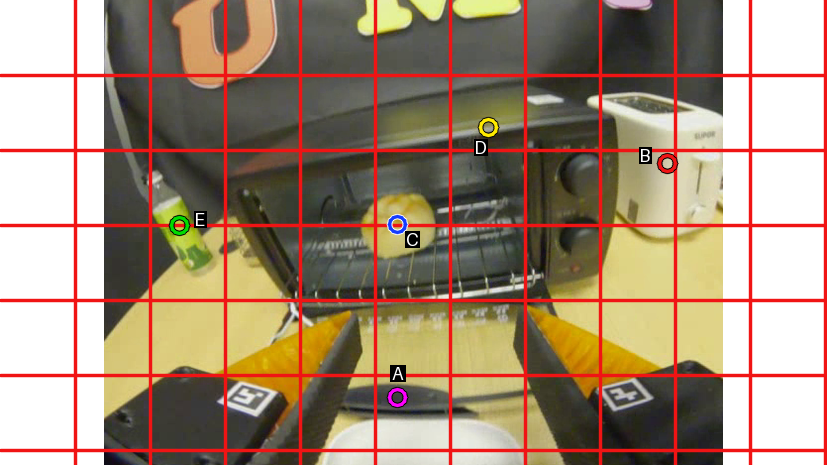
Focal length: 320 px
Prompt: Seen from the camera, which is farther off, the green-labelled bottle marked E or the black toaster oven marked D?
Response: Probably the green-labelled bottle.

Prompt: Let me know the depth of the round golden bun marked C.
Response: Roughly 0.276 m.

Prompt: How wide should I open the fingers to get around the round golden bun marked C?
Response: Around 0.067 m across.

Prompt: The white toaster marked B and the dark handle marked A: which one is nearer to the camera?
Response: The dark handle is nearer the lens.

